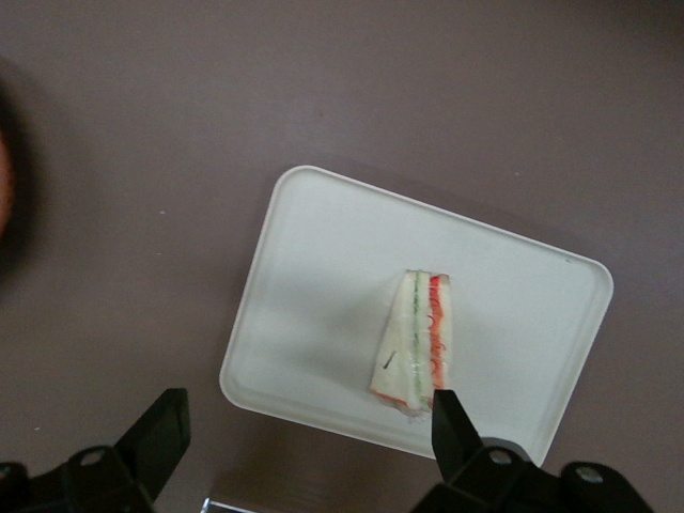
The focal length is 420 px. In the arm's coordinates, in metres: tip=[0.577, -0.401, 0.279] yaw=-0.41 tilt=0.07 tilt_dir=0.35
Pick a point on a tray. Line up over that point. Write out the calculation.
Tray: pixel (311, 278)
Going straight down, the gripper lands at: (318, 281)
Offset right in the image ≈ -0.008 m
Offset up in the image ≈ 0.003 m
Image right, in the arm's axes = (cos(yaw), sin(yaw)) = (cos(-0.41), sin(-0.41)) = (0.917, -0.399)
Image up, in the arm's axes = (-sin(yaw), cos(yaw)) = (0.399, 0.917)
Move = offset right * image right + offset up * image up = -0.008 * (0.917, -0.399) + 0.003 * (0.399, 0.917) = (-0.006, 0.006) m
New position = tip + move = (0.577, -0.401) + (-0.006, 0.006) = (0.571, -0.395) m
Distance to move = sqrt((-0.006)^2 + 0.006^2) = 0.008 m
Lined up to begin with (within 0.02 m)? 0.008 < 0.02, so yes
